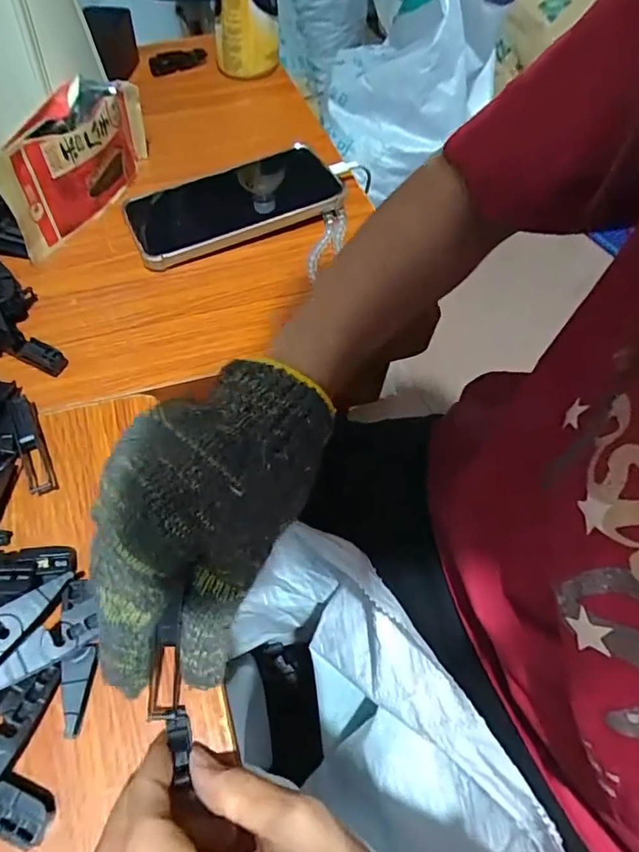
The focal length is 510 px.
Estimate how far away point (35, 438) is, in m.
0.30
